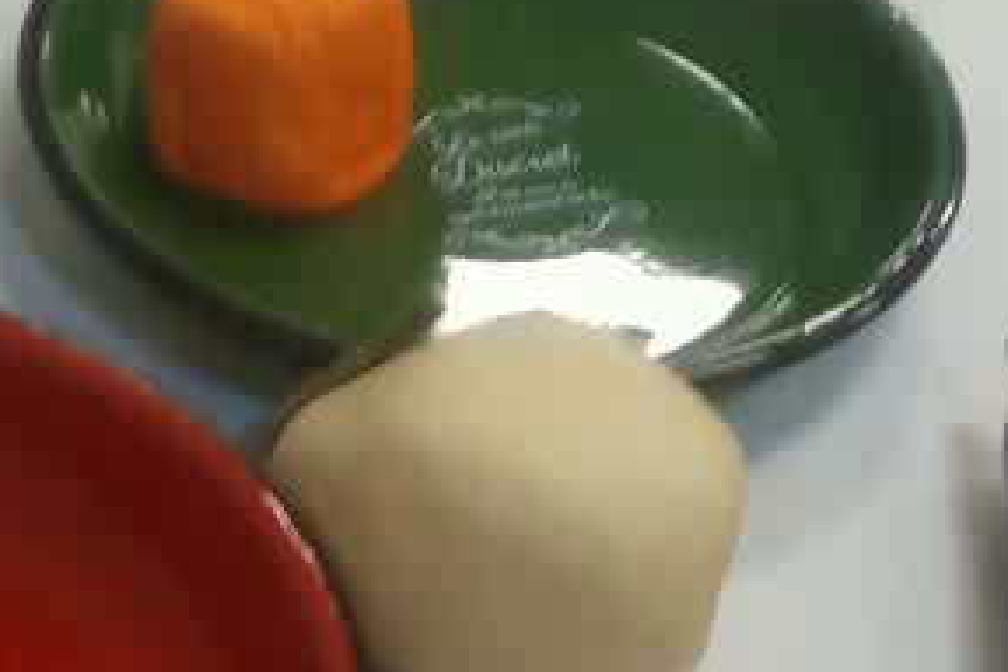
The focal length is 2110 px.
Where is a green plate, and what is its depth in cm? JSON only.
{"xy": [691, 138], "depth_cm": 54.9}
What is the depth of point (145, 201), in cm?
49.8
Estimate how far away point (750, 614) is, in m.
0.439
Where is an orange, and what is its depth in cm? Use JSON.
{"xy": [281, 50], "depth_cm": 47.7}
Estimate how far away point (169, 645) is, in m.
0.393
